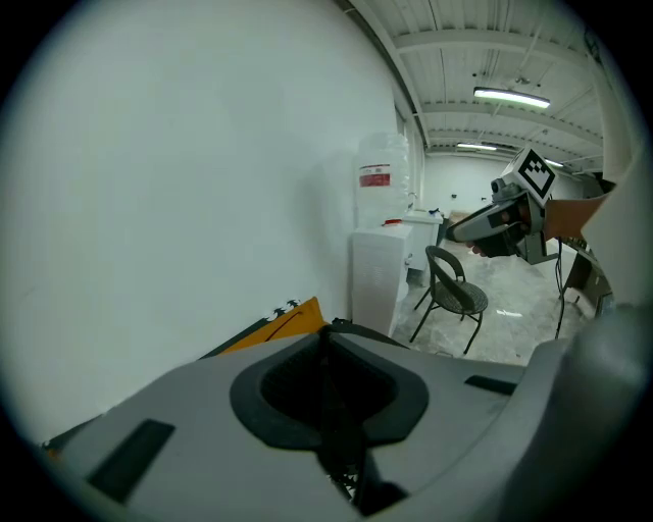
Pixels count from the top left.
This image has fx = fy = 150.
Looking at this photo, what's the depth of point (442, 157)?
Its depth is about 4.419m.

Tell me the distance from the viewpoint to point (196, 284).
0.345m, roughly.

Could you check if point (315, 196) is closer to the camera than 1m? (yes/no)
Yes.

